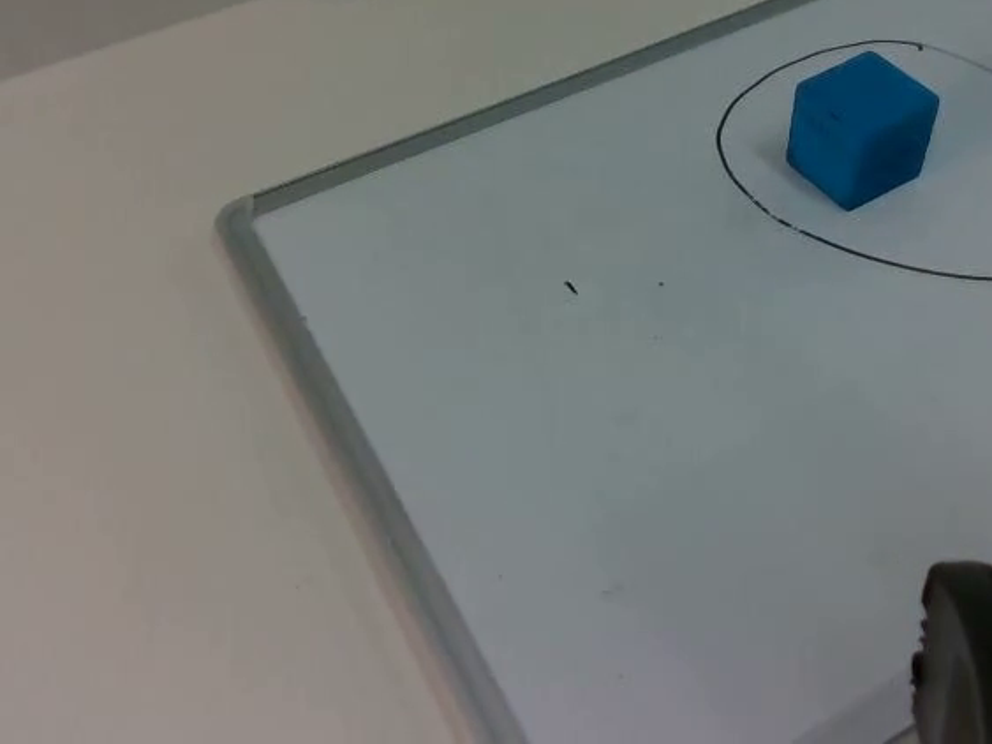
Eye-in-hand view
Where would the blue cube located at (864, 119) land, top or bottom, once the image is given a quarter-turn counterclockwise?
Top
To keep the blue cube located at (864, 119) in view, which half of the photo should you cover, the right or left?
Left
